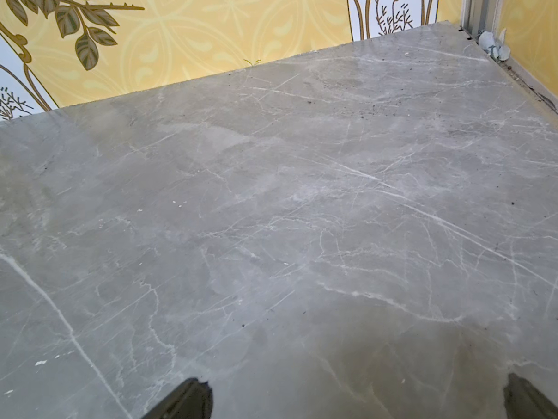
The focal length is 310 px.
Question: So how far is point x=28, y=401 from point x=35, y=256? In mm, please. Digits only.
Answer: 117

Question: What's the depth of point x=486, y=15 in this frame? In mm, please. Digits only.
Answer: 372

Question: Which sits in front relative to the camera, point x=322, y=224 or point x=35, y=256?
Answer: point x=322, y=224

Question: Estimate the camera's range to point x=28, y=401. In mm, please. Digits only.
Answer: 206

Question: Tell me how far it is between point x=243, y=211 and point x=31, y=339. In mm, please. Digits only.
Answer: 150

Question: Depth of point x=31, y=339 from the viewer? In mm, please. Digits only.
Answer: 235

